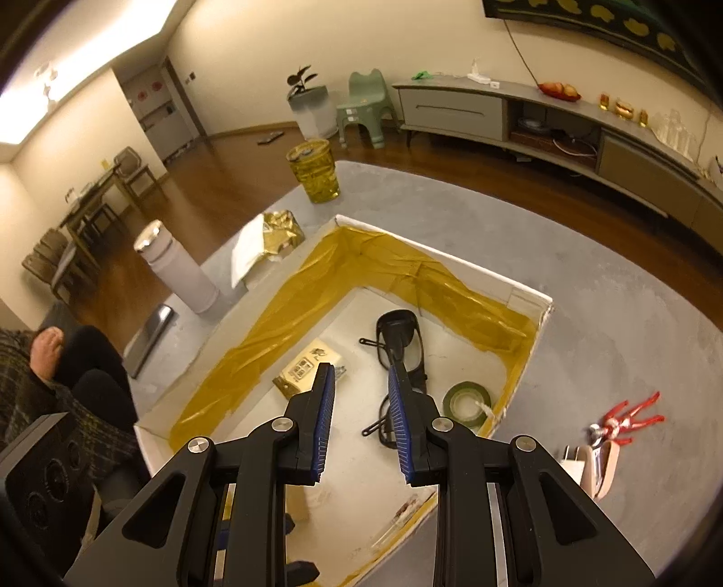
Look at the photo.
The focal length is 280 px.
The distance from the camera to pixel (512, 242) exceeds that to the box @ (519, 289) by 7 in.
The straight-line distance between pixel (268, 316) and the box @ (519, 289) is 9 in.
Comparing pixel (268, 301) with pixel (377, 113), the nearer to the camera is pixel (268, 301).
